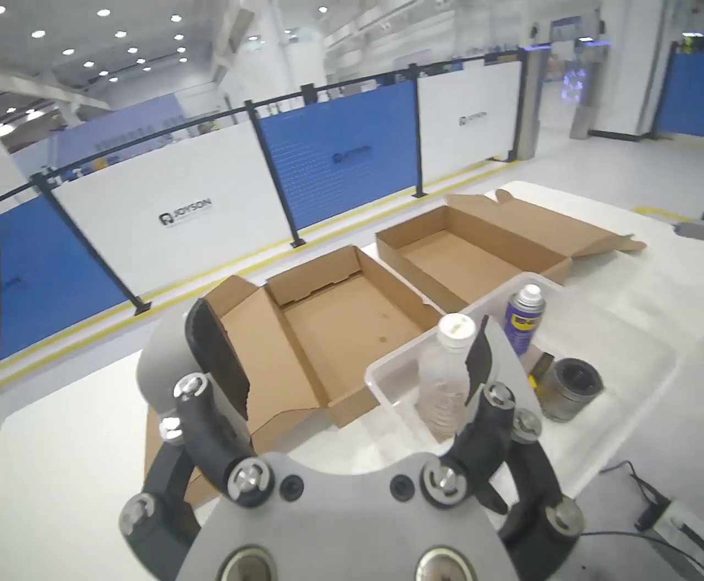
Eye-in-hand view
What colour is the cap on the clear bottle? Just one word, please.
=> White
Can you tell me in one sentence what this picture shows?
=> A two-fingered gripper reaches over a white table holding open cardboard boxes and a clear plastic bin with a bottle and cans in it, with blue and white barrier panels in a large indoor hall behind.
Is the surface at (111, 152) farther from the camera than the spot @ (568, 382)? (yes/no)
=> Yes
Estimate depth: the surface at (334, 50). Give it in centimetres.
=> 265.7 centimeters
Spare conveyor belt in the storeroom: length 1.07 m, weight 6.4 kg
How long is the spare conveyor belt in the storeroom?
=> The spare conveyor belt is 1.07 m long.
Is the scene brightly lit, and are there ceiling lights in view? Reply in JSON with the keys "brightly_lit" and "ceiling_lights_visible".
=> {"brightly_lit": true, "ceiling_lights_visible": true}
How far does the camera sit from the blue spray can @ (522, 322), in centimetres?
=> 34.5 centimeters
